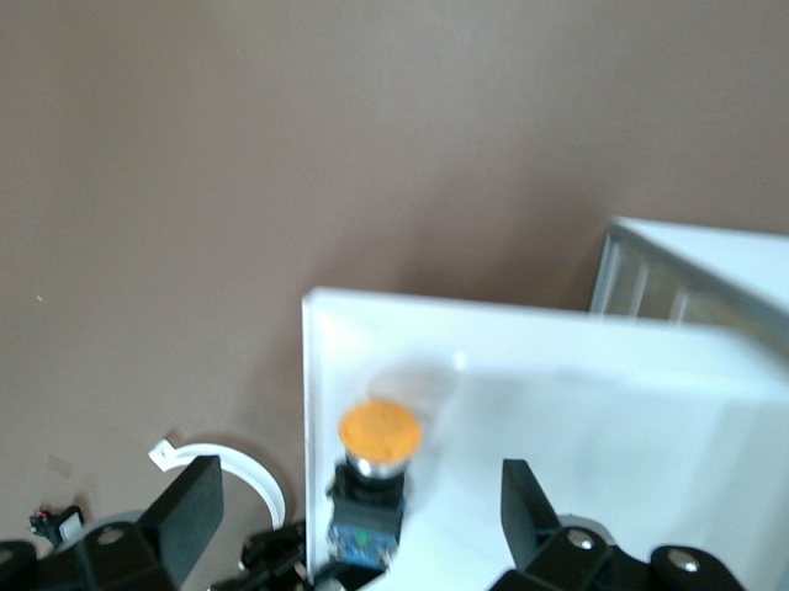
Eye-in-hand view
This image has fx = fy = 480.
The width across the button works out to 3.7 cm.
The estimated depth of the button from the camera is 21.6 cm.
